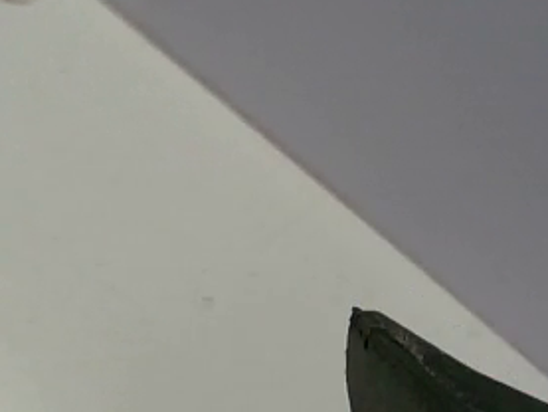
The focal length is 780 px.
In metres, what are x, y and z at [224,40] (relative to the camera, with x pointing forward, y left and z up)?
(0.598, 0.039, 0.125)

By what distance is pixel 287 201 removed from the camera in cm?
65.0

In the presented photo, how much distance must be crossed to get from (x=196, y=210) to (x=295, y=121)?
11.8cm

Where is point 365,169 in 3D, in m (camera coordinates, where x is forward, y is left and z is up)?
(0.662, -0.073, 0.030)

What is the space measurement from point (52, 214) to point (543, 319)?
47.0cm

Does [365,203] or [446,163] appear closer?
[446,163]

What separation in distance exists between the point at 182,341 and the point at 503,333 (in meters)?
0.372

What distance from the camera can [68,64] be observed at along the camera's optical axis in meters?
0.551

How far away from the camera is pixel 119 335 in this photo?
0.498m

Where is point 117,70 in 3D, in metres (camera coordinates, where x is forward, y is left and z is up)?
(0.581, 0.118, 0.102)

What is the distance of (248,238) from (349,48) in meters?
0.159

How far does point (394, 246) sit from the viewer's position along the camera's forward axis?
720 millimetres

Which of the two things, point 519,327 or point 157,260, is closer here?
point 157,260

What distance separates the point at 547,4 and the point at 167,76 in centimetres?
27.0

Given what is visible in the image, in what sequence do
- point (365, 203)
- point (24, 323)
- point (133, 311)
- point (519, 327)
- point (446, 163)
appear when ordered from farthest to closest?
point (519, 327) → point (365, 203) → point (446, 163) → point (133, 311) → point (24, 323)

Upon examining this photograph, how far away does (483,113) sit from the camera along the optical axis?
591mm

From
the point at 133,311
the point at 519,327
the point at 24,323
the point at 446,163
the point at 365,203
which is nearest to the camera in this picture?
the point at 24,323

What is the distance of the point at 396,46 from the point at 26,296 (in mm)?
307

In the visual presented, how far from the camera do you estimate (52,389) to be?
45.4 centimetres

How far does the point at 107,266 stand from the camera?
51.2 cm

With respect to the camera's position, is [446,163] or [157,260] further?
[446,163]

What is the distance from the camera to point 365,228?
2.303 ft

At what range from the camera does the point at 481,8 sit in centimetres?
52.9
